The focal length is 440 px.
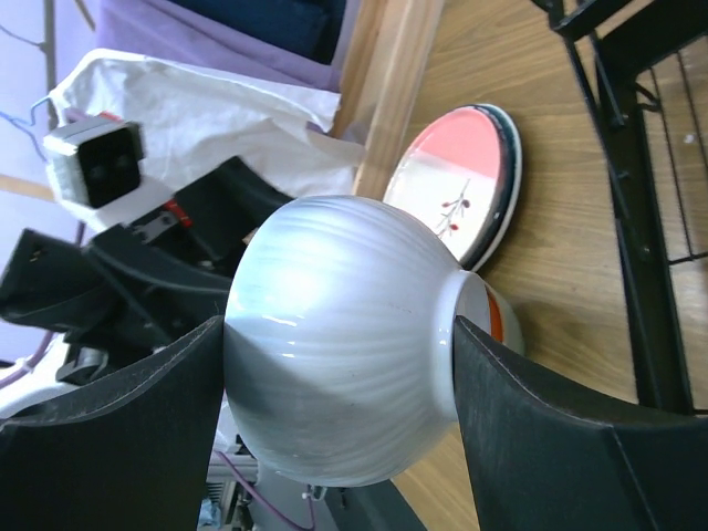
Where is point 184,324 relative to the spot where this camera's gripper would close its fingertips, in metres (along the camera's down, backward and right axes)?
(0.010, -0.080, -0.085)

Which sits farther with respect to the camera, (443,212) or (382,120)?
(382,120)

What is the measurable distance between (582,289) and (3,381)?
0.534 m

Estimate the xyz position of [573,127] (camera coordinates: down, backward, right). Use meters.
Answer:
(-0.126, -0.388, 0.195)

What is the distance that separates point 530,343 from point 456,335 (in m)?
0.284

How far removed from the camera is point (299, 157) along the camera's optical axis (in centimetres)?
62.7

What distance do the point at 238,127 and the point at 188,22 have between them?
164 mm

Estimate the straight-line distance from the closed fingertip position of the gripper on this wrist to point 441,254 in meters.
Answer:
0.043

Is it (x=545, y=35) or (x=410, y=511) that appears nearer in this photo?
(x=545, y=35)

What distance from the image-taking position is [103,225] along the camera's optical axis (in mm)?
236

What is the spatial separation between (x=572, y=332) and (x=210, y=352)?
31.2cm

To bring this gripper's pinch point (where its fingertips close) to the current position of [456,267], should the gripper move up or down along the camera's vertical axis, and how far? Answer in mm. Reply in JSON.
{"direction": "up", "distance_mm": 20}

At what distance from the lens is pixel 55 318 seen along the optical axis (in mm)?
272

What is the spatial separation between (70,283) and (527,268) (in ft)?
1.194

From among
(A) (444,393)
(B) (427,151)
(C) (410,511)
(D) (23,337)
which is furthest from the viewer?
(D) (23,337)

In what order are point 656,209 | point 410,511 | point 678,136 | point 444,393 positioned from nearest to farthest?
point 444,393, point 656,209, point 678,136, point 410,511

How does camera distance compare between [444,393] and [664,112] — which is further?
[664,112]

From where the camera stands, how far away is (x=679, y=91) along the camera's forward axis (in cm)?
31.1

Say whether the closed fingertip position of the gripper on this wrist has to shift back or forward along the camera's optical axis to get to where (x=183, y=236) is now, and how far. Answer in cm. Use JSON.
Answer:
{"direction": "forward", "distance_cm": 10.6}

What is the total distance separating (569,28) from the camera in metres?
0.257

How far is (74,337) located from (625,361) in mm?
392

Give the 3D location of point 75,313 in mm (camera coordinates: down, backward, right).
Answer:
(30, -279, -182)

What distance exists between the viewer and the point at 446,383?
13.6cm

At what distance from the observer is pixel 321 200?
0.156 m

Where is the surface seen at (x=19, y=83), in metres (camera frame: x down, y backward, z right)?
(-0.248, -0.577, -0.454)

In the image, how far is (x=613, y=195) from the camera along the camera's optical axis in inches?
10.37

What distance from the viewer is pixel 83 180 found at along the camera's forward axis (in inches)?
8.98
